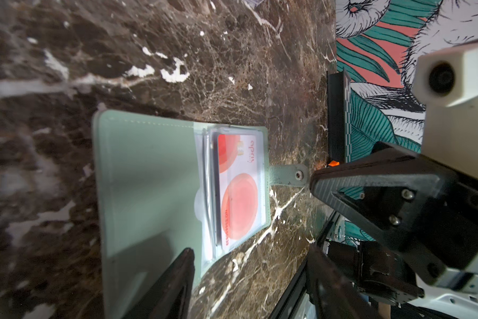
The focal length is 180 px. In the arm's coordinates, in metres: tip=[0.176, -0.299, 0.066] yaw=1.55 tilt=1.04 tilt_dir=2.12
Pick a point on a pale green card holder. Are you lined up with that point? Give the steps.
Pale green card holder: pixel (149, 179)
Spot straight below the gripper: (191, 236)
Gap right in the image ≈ -0.029 m
Gap up in the image ≈ 0.038 m
Image right, in the arm's axes = (cos(yaw), sin(yaw)) = (cos(1.55), sin(1.55)) = (0.021, 1.000)
Image up, in the arm's axes = (-sin(yaw), cos(yaw)) = (-1.000, 0.021)
Move = gap right * image right + gap up * image up = -0.029 * (0.021, 1.000) + 0.038 * (-1.000, 0.021) = (-0.039, -0.028) m
New position = tip + move = (0.176, -0.299) + (-0.039, -0.028) = (0.137, -0.327) m
Distance to move = sqrt((-0.039)^2 + (-0.028)^2) = 0.048 m
Lined up (within 0.02 m)? 0.048 >= 0.02, so no
